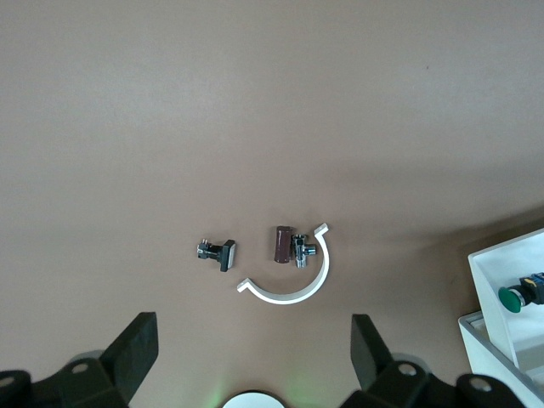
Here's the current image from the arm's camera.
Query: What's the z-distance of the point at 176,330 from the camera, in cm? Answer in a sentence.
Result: From the viewpoint of this photo, the point at 176,330 is 64 cm away.
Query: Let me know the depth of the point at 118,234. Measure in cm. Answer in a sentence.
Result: Seen from the camera, the point at 118,234 lies at a depth of 59 cm.
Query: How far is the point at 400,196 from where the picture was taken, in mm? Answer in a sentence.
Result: Seen from the camera, the point at 400,196 lies at a depth of 578 mm.
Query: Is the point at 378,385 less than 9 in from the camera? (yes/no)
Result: yes
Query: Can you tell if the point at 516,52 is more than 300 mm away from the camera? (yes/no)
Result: yes
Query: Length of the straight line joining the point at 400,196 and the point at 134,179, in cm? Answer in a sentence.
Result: Measured in 3D, the distance from the point at 400,196 to the point at 134,179 is 47 cm.
